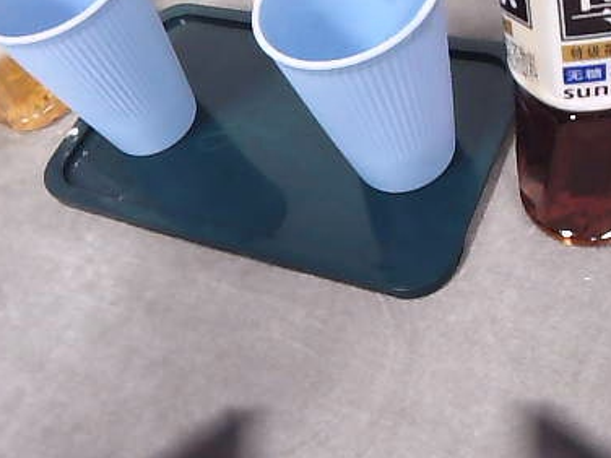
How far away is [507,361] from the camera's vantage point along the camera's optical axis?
31.9 centimetres

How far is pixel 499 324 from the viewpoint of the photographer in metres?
0.330

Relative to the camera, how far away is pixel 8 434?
38.7 cm

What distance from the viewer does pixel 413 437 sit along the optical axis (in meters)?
0.316

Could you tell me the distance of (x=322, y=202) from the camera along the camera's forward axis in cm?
39.5

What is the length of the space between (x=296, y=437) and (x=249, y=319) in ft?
0.226

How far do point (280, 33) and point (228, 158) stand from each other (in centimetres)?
11.6

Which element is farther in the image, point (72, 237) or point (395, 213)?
point (72, 237)

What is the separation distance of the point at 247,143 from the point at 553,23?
23.4 cm

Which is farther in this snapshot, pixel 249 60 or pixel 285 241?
pixel 249 60

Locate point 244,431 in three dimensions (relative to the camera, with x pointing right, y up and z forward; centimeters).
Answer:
(-0.9, -3.0, 11.0)

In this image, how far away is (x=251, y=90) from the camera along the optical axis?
0.459 metres

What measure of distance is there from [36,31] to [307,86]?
185 mm

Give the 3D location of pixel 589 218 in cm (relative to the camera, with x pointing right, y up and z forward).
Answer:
(12.8, 0.5, 32.0)

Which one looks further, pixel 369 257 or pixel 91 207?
pixel 91 207

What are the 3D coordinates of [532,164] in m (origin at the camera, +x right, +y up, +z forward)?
(0.099, 0.028, 0.312)

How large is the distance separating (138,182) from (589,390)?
280mm

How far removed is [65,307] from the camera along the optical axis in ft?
1.374

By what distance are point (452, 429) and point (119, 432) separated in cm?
16.3

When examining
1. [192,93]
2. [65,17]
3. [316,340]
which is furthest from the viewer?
[192,93]

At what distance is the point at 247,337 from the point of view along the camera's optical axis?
1.216 ft

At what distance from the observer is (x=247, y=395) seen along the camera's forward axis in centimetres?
35.3

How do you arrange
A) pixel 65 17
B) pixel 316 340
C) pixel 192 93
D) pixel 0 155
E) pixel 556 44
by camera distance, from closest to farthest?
1. pixel 556 44
2. pixel 316 340
3. pixel 65 17
4. pixel 192 93
5. pixel 0 155
